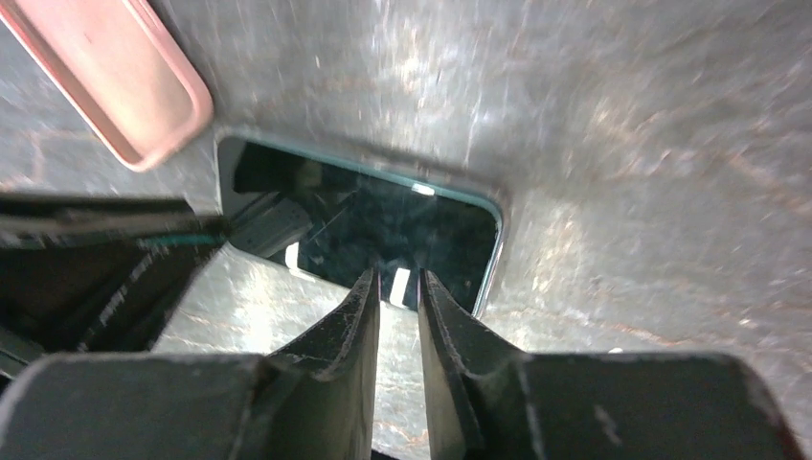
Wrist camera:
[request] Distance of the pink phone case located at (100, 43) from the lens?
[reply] 20.8 cm
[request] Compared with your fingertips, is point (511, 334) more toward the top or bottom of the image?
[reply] Bottom
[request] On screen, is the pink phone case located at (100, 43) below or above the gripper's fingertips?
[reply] Above
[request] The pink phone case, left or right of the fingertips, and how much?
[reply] Left by 15.2 cm
